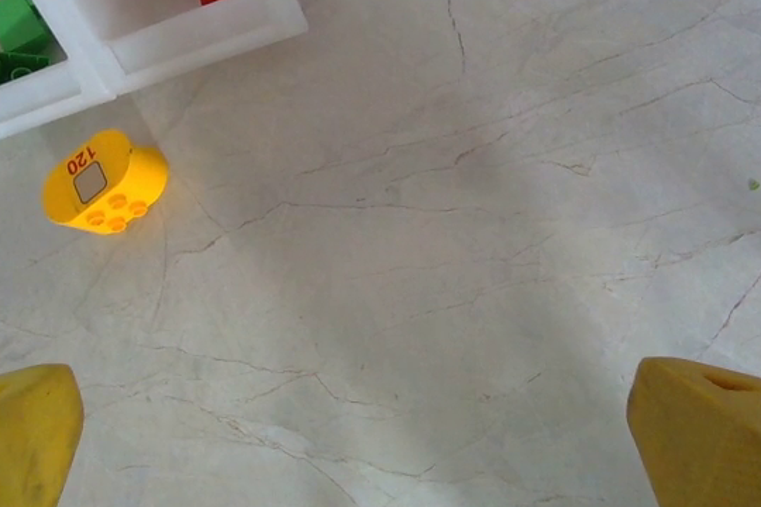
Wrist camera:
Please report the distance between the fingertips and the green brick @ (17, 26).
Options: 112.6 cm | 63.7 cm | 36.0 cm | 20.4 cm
36.0 cm
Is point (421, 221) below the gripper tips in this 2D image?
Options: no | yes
no
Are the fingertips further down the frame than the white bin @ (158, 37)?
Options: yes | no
yes
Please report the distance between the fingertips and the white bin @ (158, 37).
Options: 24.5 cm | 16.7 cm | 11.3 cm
24.5 cm
